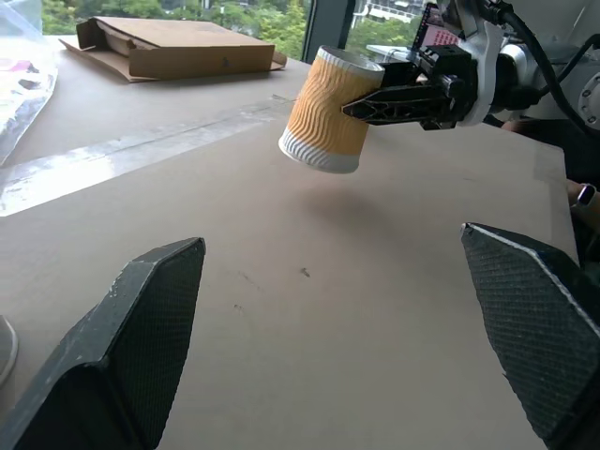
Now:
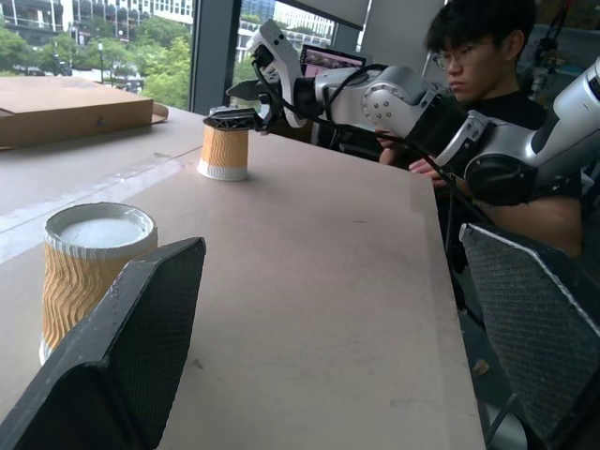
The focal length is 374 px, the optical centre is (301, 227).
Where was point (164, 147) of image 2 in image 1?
[280, 91]
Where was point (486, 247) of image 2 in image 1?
on the gripper
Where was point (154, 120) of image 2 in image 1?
[272, 67]
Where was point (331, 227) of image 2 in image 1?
[445, 176]
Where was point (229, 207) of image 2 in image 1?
hidden
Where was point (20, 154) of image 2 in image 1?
[160, 84]
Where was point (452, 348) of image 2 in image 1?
hidden
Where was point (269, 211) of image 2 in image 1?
[381, 154]
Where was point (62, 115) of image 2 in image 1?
[196, 53]
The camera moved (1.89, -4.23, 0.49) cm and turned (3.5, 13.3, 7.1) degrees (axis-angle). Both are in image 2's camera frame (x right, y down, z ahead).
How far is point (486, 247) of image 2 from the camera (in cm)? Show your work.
Same point in image 1: it moves with the camera, so can't triangulate
Depth by eye ≈ 8.9 cm
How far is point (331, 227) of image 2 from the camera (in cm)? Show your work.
Same point in image 1: (445, 176)
Lens distortion: small
Corrected for the turn = (445, 176) rotated by (-3.5, -13.3, -7.1) degrees = (346, 190)
Parallax in y = 190 - 227 = -37 px
Pixels from centre = 190 - 227 = -37 px
Depth = (focal length * move down - pixels from centre * move ahead) / parallax = (374 * (-4.23) - (-37) * 0.49) / (-37) = (-1582.02 - (-18.13)) / (-37) = -1563.89 / (-37) = 42.3 cm
